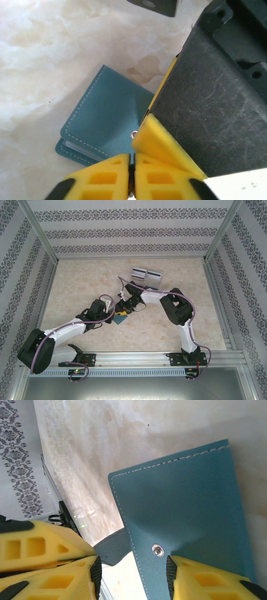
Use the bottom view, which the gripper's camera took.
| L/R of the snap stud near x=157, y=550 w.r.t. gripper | right |
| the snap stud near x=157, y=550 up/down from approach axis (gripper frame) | 4 millimeters up |
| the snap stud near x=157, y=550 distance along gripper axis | 7 millimeters |
